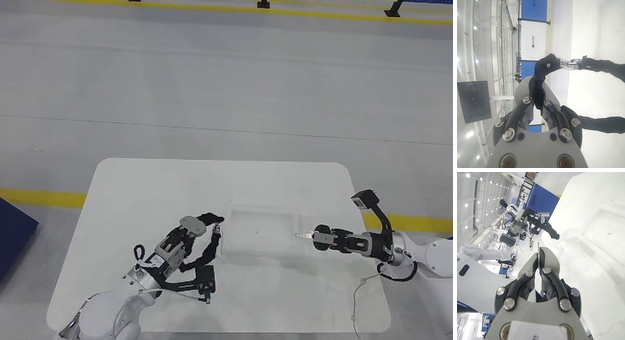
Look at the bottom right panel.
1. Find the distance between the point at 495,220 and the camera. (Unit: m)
Around 5.48 m.
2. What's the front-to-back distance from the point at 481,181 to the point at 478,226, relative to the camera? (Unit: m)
About 1.14 m.
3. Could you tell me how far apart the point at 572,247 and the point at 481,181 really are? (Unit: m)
About 5.97 m apart.
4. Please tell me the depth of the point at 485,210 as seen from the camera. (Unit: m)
Depth: 4.65 m.
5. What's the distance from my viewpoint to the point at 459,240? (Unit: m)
That's 3.43 m.
